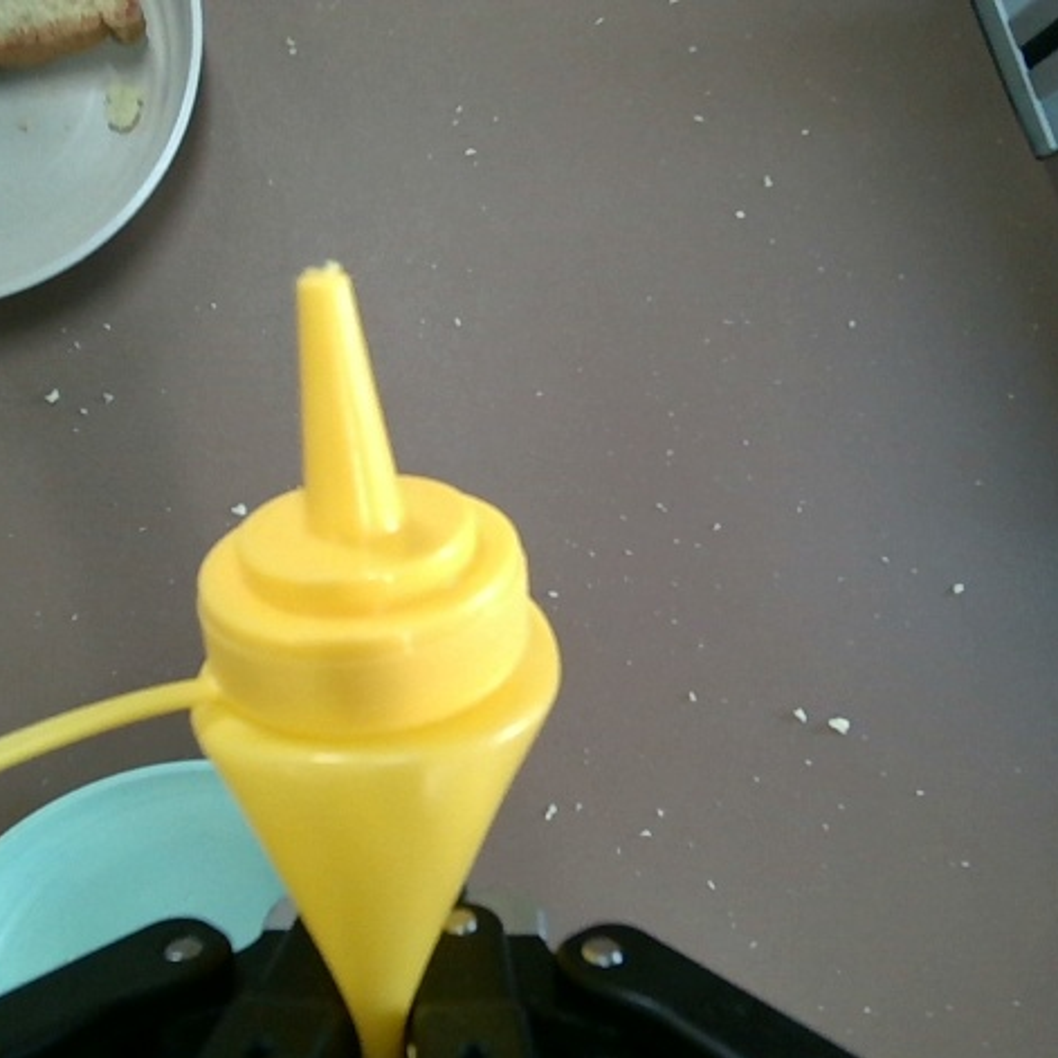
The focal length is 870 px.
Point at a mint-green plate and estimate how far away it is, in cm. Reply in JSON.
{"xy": [140, 847], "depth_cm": 29.7}
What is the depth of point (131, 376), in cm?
31.1
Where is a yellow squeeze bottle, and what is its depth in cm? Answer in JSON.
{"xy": [382, 668], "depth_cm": 10.1}
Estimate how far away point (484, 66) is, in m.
0.34
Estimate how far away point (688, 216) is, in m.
0.35
